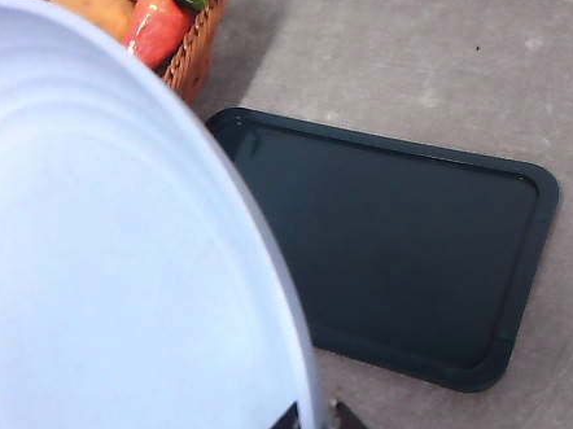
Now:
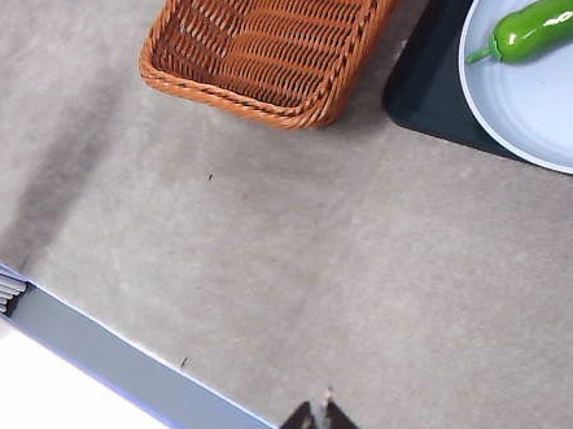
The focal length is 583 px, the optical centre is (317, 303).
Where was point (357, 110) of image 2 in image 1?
hidden
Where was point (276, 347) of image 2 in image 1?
out of view
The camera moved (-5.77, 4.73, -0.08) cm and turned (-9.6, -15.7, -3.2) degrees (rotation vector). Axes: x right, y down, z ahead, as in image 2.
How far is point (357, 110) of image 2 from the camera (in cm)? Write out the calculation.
Same point in image 1: hidden, so can't triangulate
Estimated depth ≈ 44.4 cm
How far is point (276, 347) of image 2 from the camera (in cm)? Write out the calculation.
Same point in image 1: out of view, so can't triangulate
Estimated depth ≈ 41.7 cm
